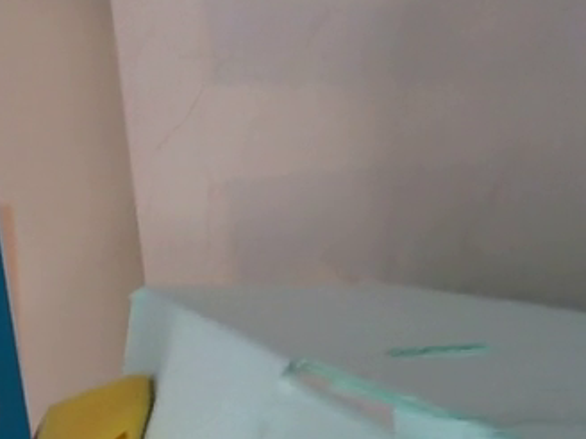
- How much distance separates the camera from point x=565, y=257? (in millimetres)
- ~242 millimetres
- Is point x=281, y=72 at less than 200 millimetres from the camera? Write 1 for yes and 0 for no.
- 0
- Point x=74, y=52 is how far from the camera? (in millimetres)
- ~740 millimetres
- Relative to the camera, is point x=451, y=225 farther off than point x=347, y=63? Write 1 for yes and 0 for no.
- 0
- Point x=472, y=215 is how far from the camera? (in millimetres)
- ~282 millimetres
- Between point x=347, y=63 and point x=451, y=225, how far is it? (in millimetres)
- ~104 millimetres
